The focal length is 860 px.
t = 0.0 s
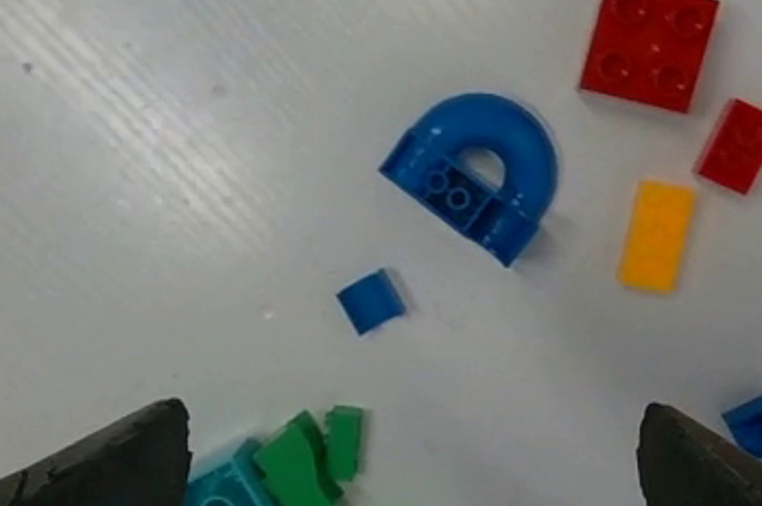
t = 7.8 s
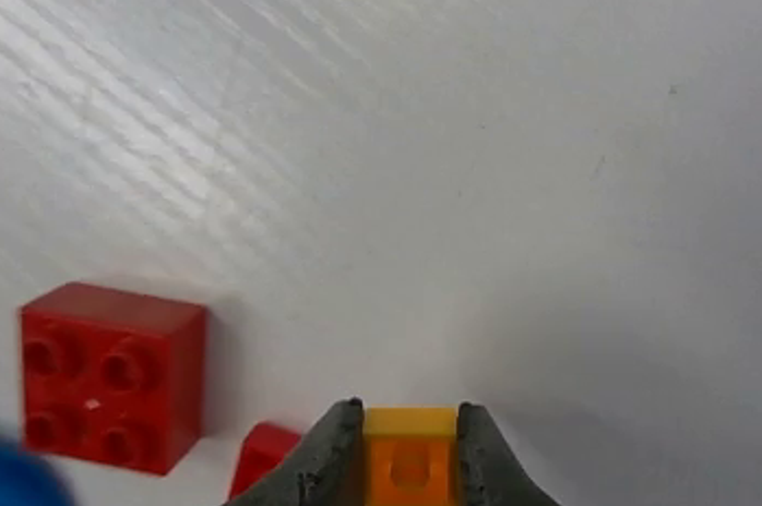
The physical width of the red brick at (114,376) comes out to 4 centimeters.
